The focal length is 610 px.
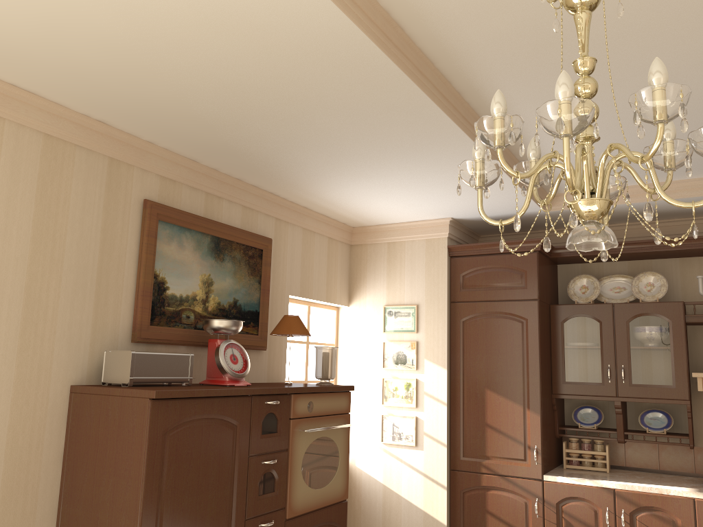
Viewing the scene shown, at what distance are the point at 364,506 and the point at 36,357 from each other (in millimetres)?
2635

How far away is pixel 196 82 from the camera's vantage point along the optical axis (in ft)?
7.55

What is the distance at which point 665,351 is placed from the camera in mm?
3780

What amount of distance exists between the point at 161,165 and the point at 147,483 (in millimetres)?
1530

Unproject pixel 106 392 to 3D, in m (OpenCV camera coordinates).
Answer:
(-0.98, 0.52, 2.43)

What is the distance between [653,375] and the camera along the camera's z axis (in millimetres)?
3795

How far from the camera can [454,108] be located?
2568 millimetres

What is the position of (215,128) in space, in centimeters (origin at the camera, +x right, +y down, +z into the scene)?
(-61, -61, 275)

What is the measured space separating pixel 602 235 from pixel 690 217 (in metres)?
3.37

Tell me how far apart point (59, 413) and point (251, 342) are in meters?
1.20

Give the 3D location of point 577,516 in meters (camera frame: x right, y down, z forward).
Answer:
(1.34, 1.50, 3.61)

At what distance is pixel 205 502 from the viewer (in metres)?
2.52

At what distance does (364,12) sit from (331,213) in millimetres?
2368

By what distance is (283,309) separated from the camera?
3869 mm

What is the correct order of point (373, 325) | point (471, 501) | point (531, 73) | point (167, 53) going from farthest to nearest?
1. point (373, 325)
2. point (471, 501)
3. point (531, 73)
4. point (167, 53)

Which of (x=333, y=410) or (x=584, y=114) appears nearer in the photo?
(x=584, y=114)

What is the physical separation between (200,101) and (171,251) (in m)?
0.88

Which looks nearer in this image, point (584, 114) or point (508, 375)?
point (584, 114)

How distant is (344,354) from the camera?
4.53 meters

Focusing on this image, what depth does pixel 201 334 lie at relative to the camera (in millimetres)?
3177

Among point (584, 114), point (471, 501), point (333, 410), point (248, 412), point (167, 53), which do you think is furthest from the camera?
point (471, 501)

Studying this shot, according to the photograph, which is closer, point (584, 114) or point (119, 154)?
point (584, 114)

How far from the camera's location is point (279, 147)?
9.73 feet
